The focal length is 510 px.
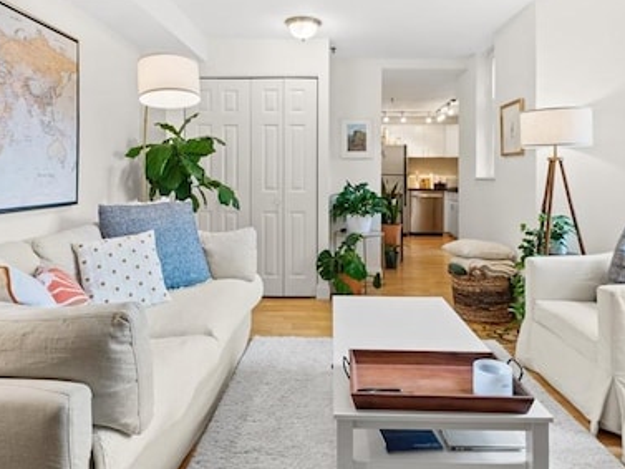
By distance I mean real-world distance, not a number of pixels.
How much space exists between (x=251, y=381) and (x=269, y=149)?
2554mm

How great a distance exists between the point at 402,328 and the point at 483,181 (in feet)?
10.8

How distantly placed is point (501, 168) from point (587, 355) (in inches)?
100

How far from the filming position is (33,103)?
2.63m

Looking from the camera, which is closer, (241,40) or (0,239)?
(0,239)

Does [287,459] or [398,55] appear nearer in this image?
[287,459]

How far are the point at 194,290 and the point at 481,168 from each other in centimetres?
360

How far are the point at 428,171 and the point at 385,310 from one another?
8.75 m

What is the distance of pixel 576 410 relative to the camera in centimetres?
244

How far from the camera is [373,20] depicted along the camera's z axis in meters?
4.12

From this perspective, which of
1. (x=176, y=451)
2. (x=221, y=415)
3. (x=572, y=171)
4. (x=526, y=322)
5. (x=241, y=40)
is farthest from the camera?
(x=241, y=40)

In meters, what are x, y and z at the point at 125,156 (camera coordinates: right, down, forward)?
(-1.44, -0.61, 3.94)

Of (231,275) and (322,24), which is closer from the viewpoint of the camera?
(231,275)

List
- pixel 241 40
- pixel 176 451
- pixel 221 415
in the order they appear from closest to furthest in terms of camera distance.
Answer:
pixel 176 451 < pixel 221 415 < pixel 241 40

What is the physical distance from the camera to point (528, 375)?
282 centimetres

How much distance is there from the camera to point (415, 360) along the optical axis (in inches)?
73.2

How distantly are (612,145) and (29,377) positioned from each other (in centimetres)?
374

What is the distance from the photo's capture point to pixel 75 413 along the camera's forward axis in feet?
3.70

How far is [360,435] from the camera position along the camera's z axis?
1744 millimetres

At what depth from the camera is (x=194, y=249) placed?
10.1 feet

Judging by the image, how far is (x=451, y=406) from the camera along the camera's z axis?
1446 millimetres

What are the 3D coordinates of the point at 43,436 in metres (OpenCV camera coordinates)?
(-0.55, 0.42, 1.10)

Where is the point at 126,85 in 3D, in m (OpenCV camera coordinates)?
(-1.45, -1.18, 3.96)
